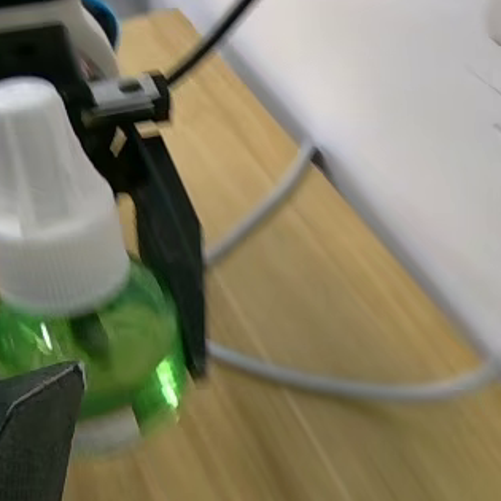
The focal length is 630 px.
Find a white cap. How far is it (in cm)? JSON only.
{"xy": [46, 209], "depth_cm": 11.8}
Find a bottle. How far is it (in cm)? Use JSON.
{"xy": [78, 301], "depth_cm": 13.0}
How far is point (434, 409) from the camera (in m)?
0.313
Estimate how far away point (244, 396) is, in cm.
32.9
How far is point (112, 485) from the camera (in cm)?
30.4
